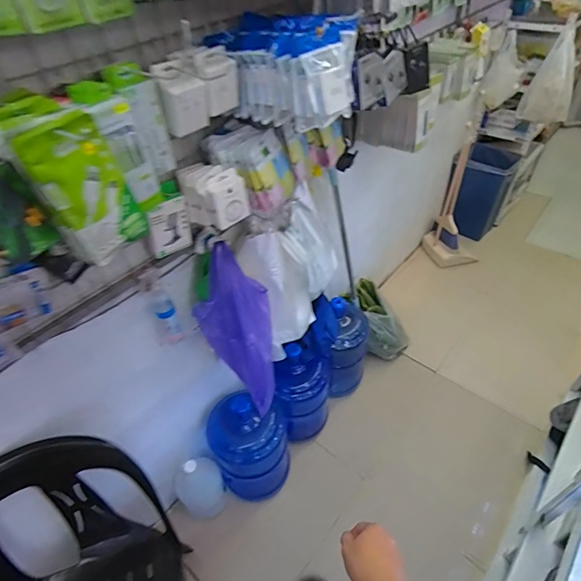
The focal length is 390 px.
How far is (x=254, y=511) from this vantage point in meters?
1.35

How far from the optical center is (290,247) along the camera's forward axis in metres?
0.98

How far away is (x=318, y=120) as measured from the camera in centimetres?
66.6

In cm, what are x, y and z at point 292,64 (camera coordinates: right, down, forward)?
(0.3, -36.2, 62.4)

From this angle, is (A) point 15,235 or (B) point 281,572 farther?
(B) point 281,572

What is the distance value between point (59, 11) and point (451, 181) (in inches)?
76.90

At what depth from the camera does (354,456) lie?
5.025 feet

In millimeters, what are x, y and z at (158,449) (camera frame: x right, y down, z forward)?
(-399, 478, 1174)

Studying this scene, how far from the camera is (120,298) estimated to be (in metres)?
0.85

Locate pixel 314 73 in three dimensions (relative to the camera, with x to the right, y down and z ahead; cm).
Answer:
(3.9, -35.5, 63.8)

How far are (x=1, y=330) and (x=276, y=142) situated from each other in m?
0.61

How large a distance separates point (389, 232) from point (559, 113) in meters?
1.13

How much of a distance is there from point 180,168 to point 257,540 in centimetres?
120.3

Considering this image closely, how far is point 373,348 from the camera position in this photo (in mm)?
1722

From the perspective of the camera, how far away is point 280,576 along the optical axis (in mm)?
1243

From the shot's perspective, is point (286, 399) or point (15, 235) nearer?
point (15, 235)

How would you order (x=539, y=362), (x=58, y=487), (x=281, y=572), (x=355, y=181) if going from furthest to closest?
1. (x=539, y=362)
2. (x=355, y=181)
3. (x=281, y=572)
4. (x=58, y=487)

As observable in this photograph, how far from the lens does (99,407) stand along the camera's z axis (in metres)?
0.96

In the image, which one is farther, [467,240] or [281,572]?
[467,240]

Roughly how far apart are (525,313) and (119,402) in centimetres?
186.0

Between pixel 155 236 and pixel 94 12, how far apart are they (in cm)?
37.8

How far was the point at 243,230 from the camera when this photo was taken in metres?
1.01

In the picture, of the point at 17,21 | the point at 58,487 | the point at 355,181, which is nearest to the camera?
the point at 17,21
